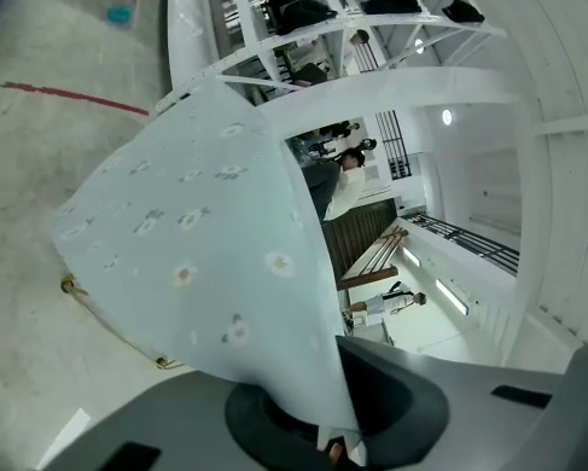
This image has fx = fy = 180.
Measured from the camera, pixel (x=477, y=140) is 3.76 m away.
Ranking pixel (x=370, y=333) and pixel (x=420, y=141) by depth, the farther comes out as pixel (x=420, y=141).
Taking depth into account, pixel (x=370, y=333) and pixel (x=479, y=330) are 2.15 m apart.
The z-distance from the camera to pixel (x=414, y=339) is 2.65 m.
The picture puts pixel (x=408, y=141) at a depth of 6.13 m.
